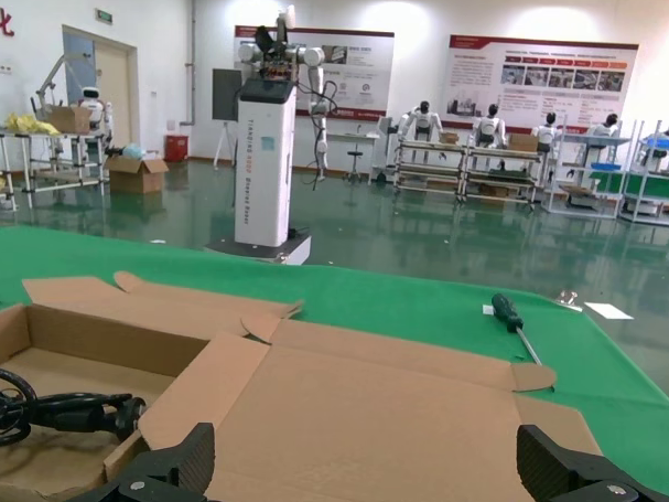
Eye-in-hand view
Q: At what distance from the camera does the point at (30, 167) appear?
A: I'd say 4.62 m.
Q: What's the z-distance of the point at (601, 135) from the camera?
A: Maybe 5.45 m.
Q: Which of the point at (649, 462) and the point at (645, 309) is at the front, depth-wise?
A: The point at (649, 462) is closest.
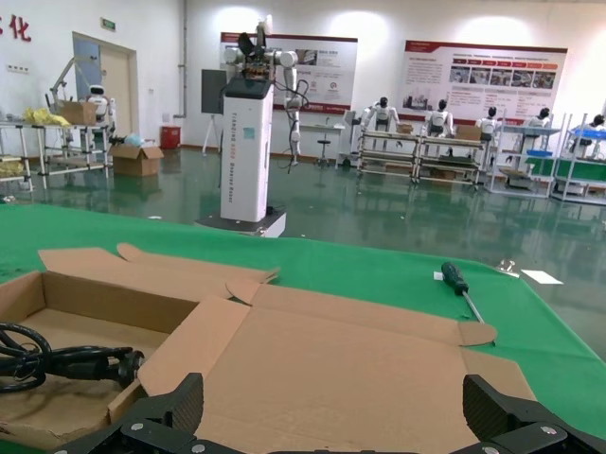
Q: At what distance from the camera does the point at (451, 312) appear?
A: I'd say 0.57 m.
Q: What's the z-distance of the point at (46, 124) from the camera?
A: Maybe 4.17 m.
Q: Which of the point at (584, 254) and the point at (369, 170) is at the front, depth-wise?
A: The point at (584, 254) is closest.
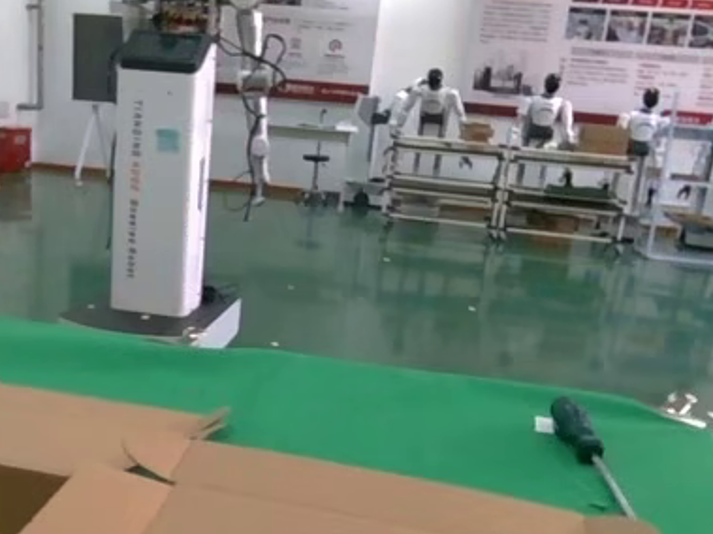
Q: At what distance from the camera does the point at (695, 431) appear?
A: I'd say 0.74 m.
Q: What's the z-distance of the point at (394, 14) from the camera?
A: Maybe 6.50 m.
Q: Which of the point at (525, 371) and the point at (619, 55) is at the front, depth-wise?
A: The point at (525, 371) is closest.
